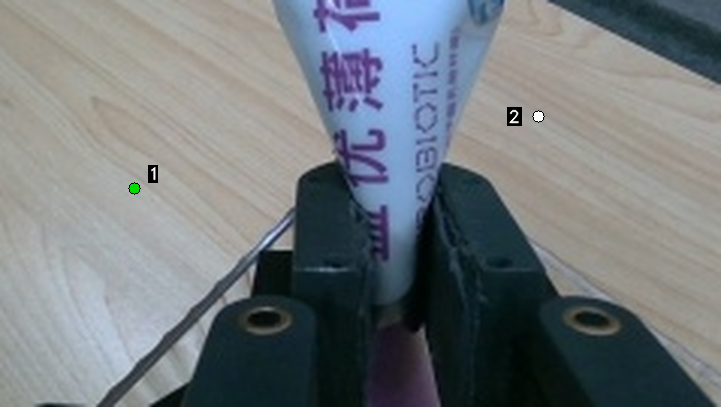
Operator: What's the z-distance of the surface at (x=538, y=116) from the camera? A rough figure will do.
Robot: 285 millimeters
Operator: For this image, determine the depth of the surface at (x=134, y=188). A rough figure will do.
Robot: 252 millimeters
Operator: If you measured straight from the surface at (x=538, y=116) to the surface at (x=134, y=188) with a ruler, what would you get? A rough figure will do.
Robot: 171 millimeters
